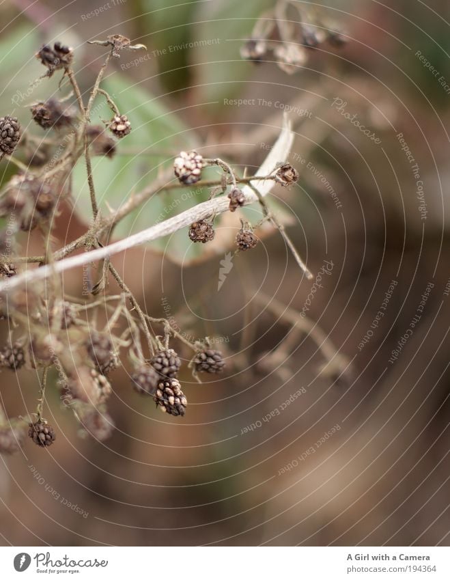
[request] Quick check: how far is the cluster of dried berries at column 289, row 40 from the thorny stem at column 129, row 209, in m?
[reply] 0.11 m.
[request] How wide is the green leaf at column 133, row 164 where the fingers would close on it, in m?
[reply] 0.05 m.
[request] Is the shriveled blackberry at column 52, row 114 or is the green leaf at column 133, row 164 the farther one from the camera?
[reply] The green leaf.
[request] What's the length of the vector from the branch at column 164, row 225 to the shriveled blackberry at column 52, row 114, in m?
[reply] 0.05 m.
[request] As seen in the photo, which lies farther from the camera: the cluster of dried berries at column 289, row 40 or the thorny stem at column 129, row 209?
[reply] The cluster of dried berries.
